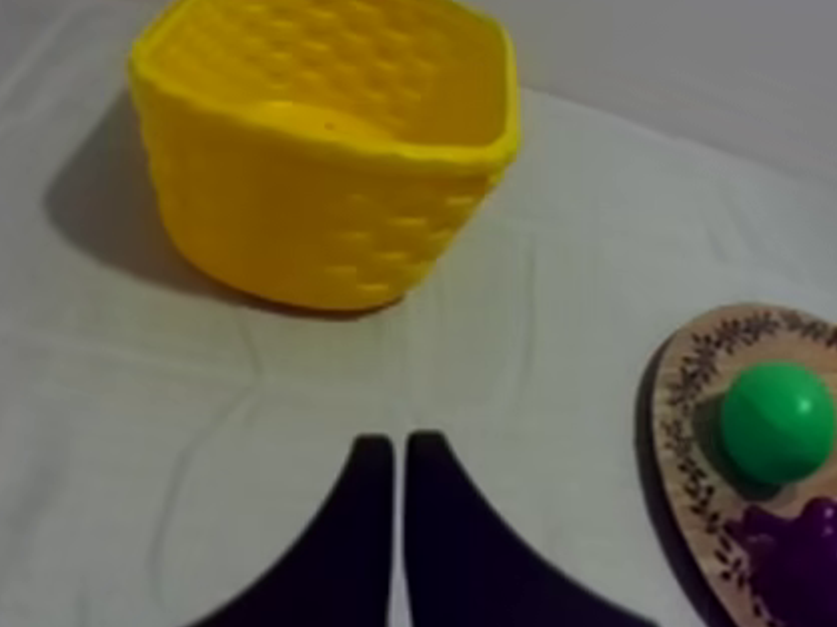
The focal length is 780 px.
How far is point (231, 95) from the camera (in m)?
0.514
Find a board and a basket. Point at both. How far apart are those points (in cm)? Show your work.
Board: pixel (675, 439), depth ≈ 39.3 cm
Basket: pixel (317, 219), depth ≈ 36.1 cm
Gap across the image ≈ 21.8 cm
Depth gap = 39.3 − 36.1 = 3.2 cm
Total distance = √(gap across the image² + depth gap²) = √(21.8² + 3.2²) = 22.0 cm
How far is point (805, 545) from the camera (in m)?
0.320
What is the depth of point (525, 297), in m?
0.479
